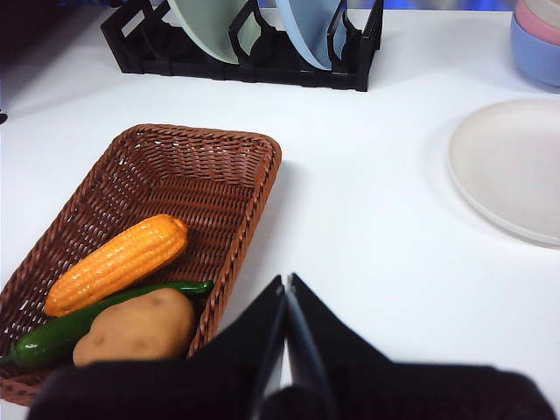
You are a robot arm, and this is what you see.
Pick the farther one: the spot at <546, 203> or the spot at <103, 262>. The spot at <546, 203>.
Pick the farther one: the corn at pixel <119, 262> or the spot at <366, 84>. The spot at <366, 84>.
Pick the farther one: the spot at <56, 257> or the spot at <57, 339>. The spot at <56, 257>.
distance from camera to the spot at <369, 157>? 471 mm.
